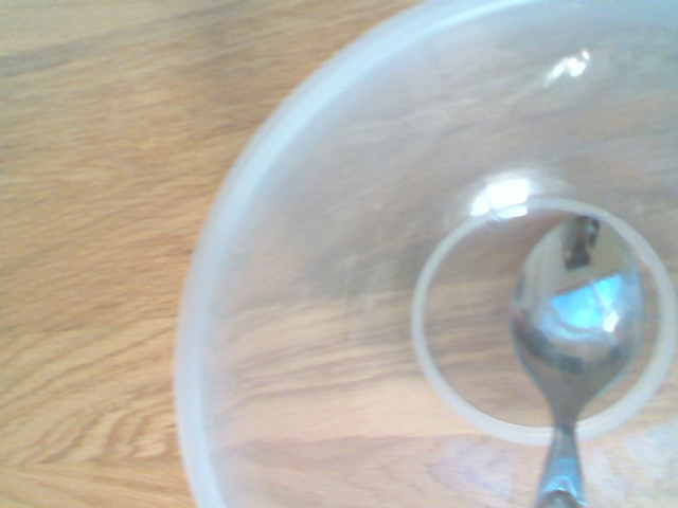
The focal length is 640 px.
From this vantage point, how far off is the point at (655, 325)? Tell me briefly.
Maybe 0.192 m.
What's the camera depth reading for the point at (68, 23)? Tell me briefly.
Close to 0.218 m.
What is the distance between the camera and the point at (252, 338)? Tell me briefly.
Somewhere near 0.218 m.
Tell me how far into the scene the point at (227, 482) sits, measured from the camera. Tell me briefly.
0.226 m.
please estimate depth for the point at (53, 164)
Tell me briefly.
About 0.225 m from the camera.
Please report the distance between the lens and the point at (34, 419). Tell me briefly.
Close to 0.239 m.
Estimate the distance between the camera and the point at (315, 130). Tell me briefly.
Maybe 0.206 m.
